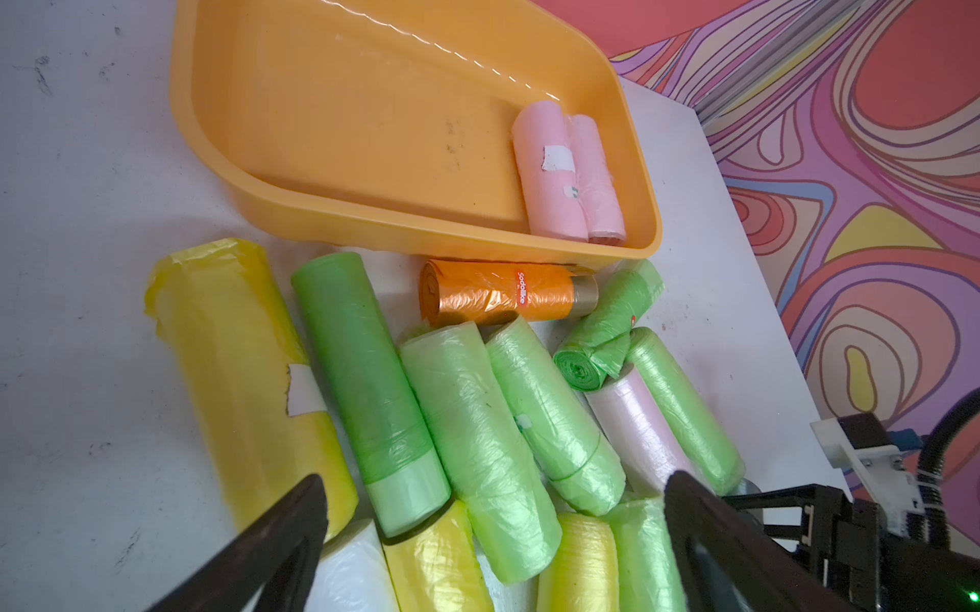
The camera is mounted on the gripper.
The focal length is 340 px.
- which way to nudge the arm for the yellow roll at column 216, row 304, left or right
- Left, judging by the image.
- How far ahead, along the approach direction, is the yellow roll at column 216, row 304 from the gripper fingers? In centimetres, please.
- It's 7.6 centimetres.
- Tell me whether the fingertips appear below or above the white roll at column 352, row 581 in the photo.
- The fingertips appear above the white roll at column 352, row 581 in the photo.
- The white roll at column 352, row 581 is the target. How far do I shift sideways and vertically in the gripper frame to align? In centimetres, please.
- Aligning the claw with the white roll at column 352, row 581 in the tool frame takes 6.4 centimetres to the left and 9.0 centimetres down.
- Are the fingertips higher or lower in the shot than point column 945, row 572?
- In the shot, the fingertips appear higher than point column 945, row 572.
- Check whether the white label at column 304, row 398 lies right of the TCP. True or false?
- false
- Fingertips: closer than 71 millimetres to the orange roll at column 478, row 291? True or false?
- false
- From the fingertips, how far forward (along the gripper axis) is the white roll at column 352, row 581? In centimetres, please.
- 2.3 centimetres along the approach axis.
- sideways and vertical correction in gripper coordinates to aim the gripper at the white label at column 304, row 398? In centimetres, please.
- Shift 9.0 centimetres to the left and 2.6 centimetres down.
